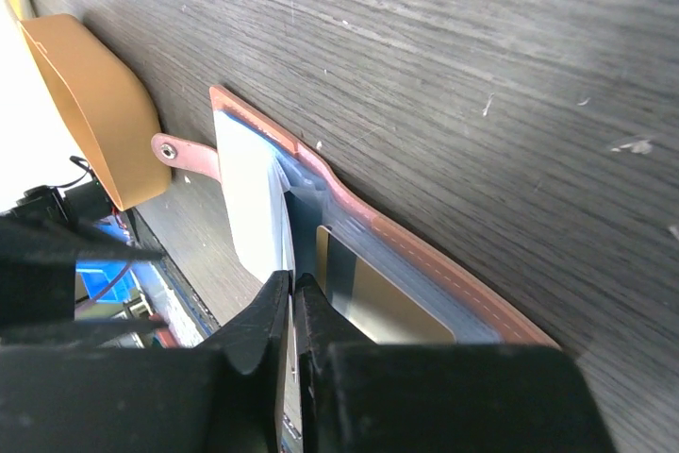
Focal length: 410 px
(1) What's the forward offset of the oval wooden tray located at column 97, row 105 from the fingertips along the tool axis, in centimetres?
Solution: I'd say 13.3 cm.
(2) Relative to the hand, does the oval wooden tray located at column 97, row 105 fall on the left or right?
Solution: It's left for the oval wooden tray located at column 97, row 105.
